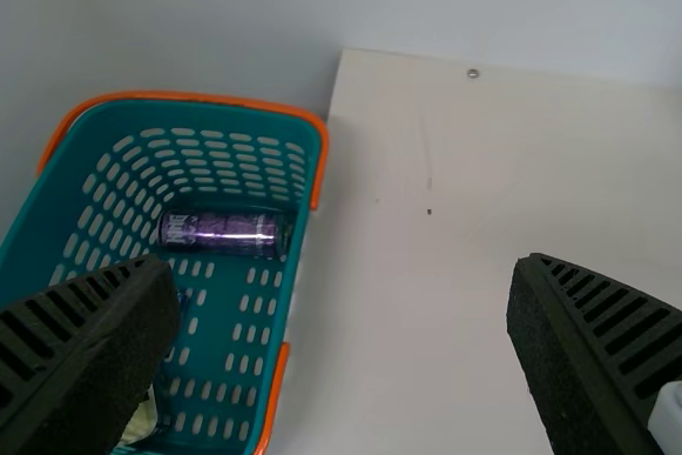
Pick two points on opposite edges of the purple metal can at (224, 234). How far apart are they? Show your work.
Physical size ≈ 4.7 cm
Edge pixels: (224, 252), (225, 214)
Size in the image = √((225 - 224)² + (252 - 214)²) = 38 px
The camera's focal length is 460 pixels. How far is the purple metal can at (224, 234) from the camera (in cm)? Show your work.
Distance from the camera = focal length · physical size / size in the image = 460 · 4.7 / 38 = 56.9 cm
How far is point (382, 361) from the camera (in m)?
0.42
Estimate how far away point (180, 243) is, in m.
0.57
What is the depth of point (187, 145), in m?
0.55
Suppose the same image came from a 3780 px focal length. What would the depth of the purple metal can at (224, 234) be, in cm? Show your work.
Distance from the camera = focal length · physical size / size in the image = 3780 · 4.7 / 38 = 467.5 cm
